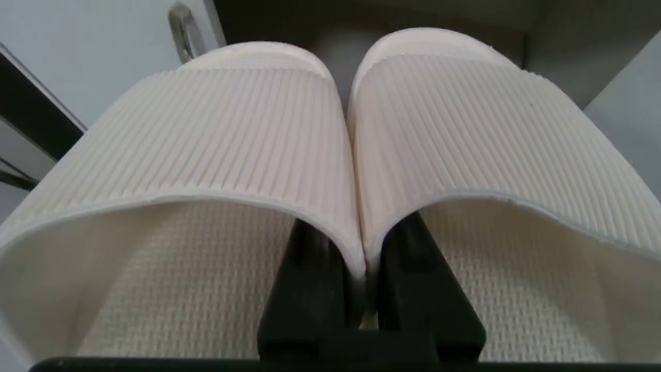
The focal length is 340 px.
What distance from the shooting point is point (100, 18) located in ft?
0.96

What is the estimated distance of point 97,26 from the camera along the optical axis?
30.1 centimetres
